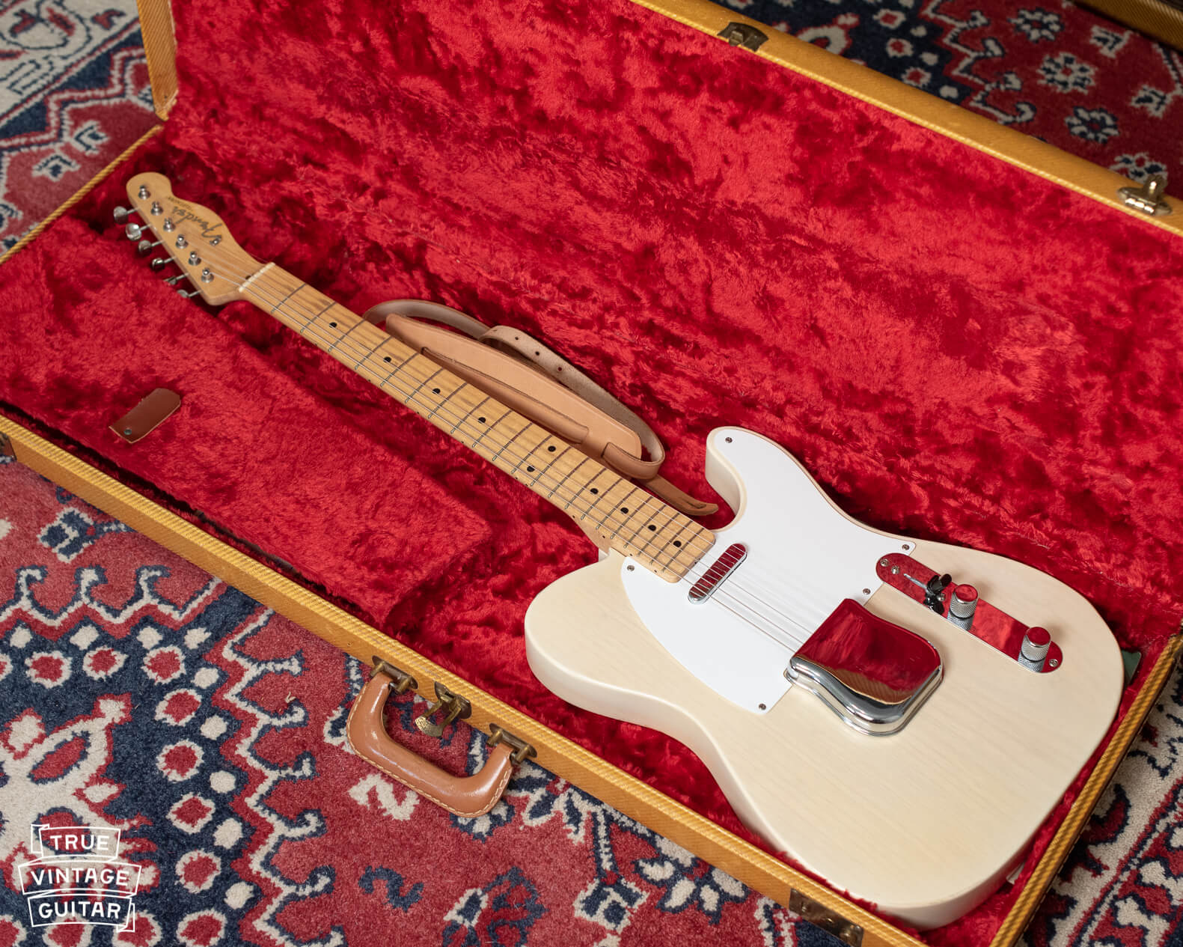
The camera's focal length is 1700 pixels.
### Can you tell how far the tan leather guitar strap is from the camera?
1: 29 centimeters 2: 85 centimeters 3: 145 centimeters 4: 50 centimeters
3

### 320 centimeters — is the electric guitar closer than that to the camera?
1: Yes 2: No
1

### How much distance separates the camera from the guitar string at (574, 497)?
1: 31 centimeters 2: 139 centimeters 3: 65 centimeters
2

